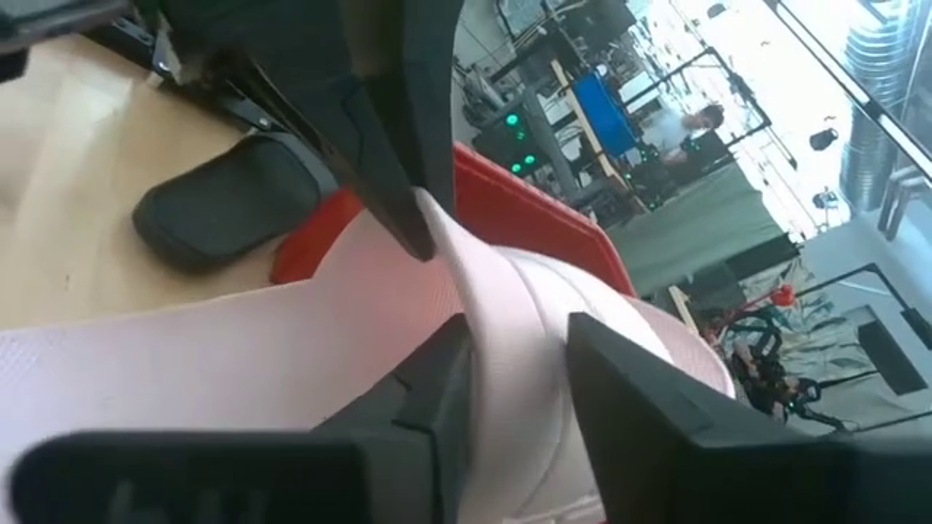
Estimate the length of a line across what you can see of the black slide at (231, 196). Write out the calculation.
Real size ≈ 9.2 cm
Edge pixels: (211, 159), (257, 245)
Size in the image = √((257 − 211)² + (245 − 159)²) = 98 px
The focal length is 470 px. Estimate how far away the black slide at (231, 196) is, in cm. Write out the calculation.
Depth = focal length × real size / size in the image = 470 × 9.2 / 98 = 44.1 cm
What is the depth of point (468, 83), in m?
3.837
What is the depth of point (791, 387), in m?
3.172
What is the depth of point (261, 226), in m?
0.450
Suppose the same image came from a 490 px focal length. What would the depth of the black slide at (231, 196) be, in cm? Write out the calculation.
Depth = focal length × real size / size in the image = 490 × 9.2 / 98 = 46.0 cm
